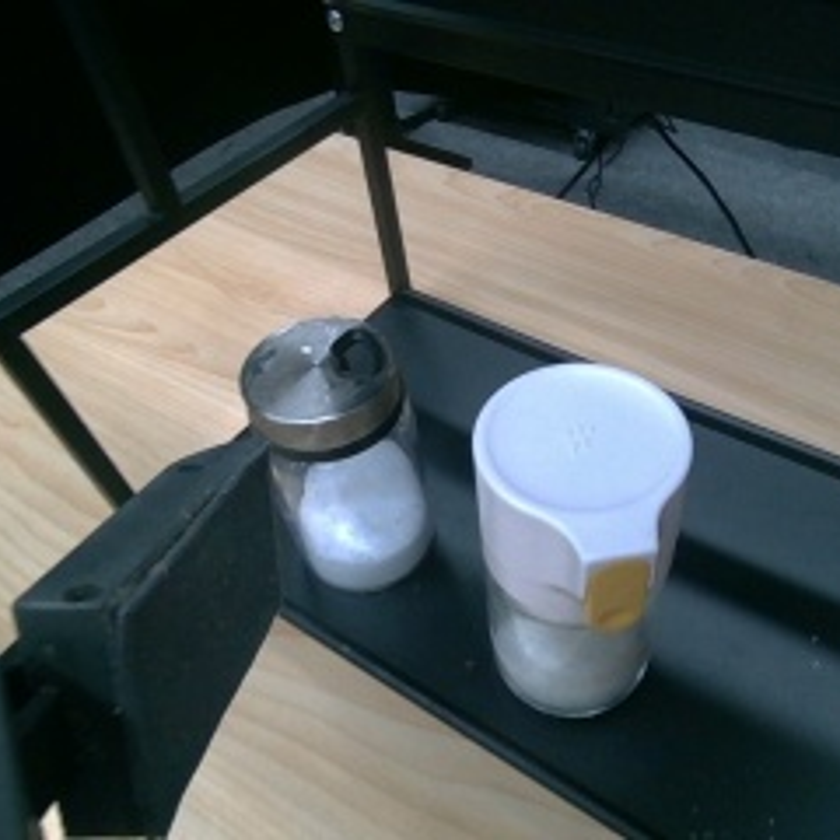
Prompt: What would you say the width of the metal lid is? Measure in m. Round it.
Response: 0.05 m.

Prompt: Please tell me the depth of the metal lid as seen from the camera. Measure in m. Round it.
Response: 0.26 m.

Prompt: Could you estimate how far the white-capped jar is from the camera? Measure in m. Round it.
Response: 0.19 m.

